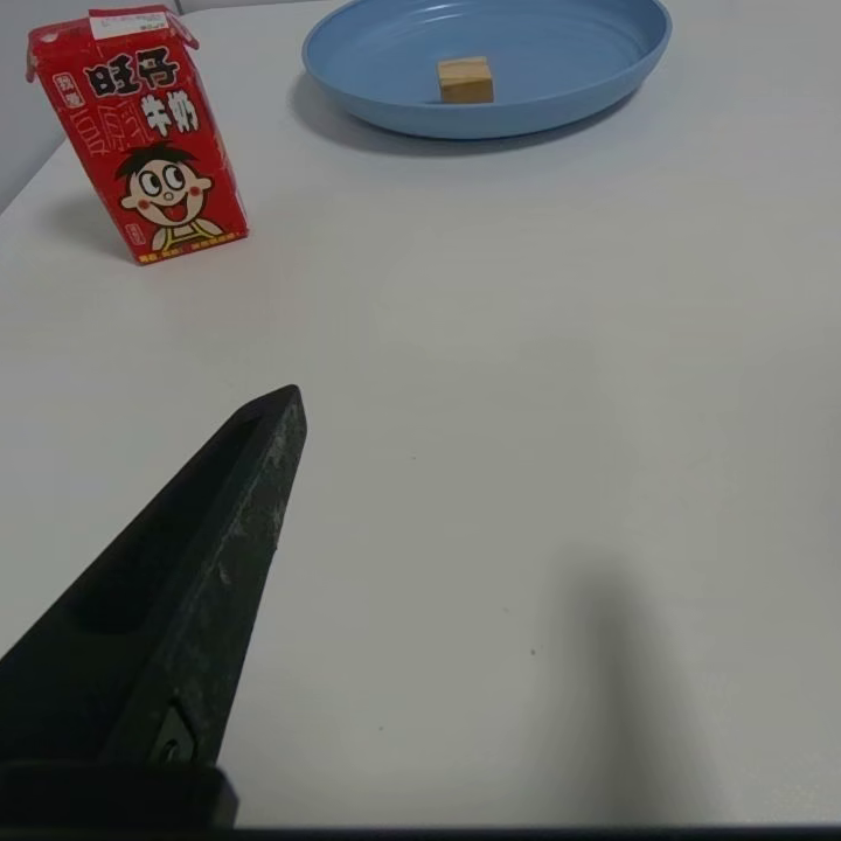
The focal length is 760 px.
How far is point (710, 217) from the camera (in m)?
0.316
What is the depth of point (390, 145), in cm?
38.1
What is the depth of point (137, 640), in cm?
7.1
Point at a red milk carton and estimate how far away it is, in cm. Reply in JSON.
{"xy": [138, 136], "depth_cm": 28.3}
